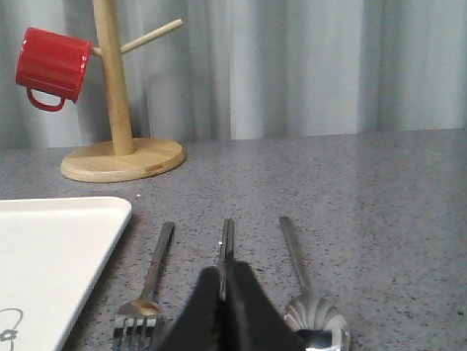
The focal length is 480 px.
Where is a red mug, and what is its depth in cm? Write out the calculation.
Position in the image: (52, 59)
Endpoints: (17, 63), (83, 79)
Size in the image = sqrt((83 - 17)^2 + (79 - 63)^2) = 68 px
Actual size ≈ 6.8 cm
Distance = focal length * actual size / size in the image = 480 * 6.8 / 68 = 48.0 cm
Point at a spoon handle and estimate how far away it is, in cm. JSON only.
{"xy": [286, 227], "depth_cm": 40.2}
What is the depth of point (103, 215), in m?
0.45
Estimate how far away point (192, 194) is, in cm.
49.0
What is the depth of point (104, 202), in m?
0.45
